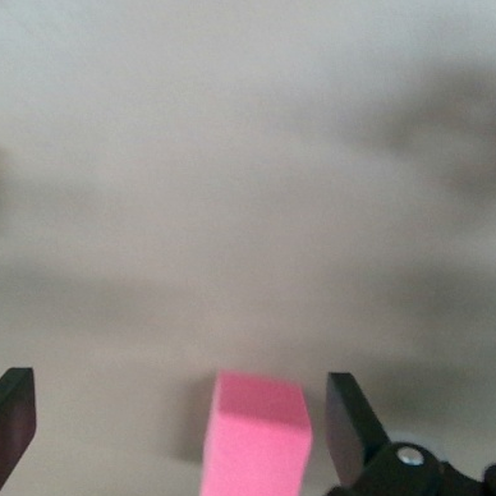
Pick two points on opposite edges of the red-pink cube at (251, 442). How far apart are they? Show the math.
True size: about 6.3 cm
Edge pixels: (206, 435), (309, 453)
Size in pixels = sqrt((309 - 206)^2 + (453 - 435)^2) = 105 px
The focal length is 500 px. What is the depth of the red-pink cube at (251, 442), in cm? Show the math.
Distance = focal length * true size / size in pixels = 500 * 6.3 / 105 = 30.0 cm
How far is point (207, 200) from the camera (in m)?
0.329
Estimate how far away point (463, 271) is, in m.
0.331
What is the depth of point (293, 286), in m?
0.337
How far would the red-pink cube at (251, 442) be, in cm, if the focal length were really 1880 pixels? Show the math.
Distance = focal length * true size / size in pixels = 1880 * 6.3 / 105 = 112.8 cm
